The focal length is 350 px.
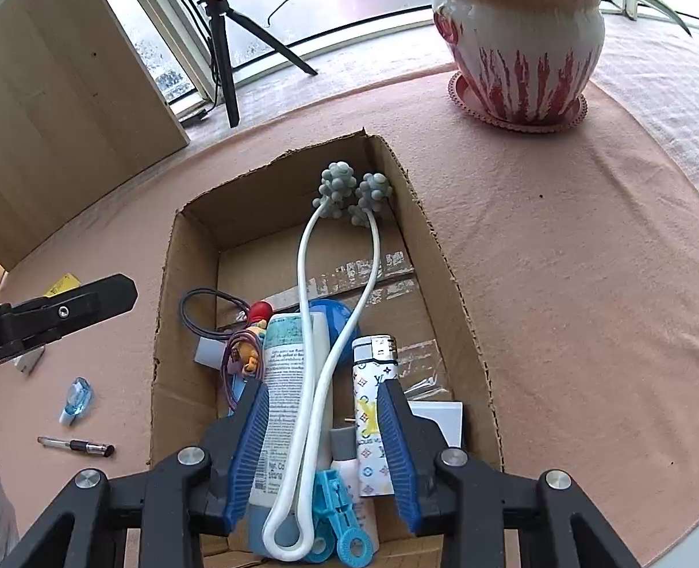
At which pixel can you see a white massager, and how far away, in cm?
(320, 359), 18.6 cm

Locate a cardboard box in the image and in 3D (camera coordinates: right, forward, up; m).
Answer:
[441,267], at (0.046, 0.175, 0.008)

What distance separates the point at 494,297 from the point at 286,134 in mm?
293

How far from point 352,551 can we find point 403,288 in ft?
0.533

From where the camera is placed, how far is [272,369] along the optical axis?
18.9cm

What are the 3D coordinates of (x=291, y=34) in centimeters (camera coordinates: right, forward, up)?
(-8.8, 48.5, 42.3)

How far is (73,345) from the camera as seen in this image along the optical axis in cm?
31.1

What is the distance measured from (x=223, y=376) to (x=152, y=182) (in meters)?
0.335

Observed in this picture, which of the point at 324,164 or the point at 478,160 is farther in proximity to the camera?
the point at 478,160

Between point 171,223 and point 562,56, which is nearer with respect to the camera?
point 562,56

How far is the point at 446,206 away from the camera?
10.47 inches

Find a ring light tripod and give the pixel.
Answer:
(222,56)

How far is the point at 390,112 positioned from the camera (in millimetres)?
351

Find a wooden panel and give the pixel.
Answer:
[33, 89]

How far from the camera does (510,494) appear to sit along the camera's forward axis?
65mm

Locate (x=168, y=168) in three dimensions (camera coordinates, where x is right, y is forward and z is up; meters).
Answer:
(-0.240, 0.415, 0.158)

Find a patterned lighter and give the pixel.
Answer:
(369,405)

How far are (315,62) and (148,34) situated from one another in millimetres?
290

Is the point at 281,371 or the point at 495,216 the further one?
the point at 495,216

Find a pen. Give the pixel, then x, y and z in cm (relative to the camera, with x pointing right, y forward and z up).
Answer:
[76, 446], at (-25.2, 23.1, -15.1)

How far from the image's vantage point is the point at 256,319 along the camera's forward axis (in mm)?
224

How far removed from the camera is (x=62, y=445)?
0.241 metres

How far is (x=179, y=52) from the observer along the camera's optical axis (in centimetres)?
42.4
